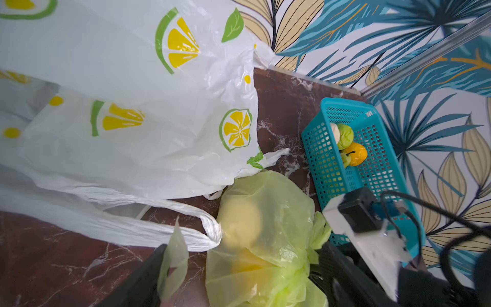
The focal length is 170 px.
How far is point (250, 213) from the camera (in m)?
0.251
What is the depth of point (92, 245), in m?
0.221
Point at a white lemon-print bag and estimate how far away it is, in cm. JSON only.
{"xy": [186, 101], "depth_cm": 22.7}
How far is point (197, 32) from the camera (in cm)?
21.5
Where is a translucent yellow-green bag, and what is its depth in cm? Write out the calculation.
Pixel: (258, 264)
Edge pixels: (222, 238), (327, 238)
Span in pixels = 327 - 222 = 105 px
True span ~ 14.9 cm
Distance = focal length * true span / span in pixels = 170 * 14.9 / 105 = 24.1 cm
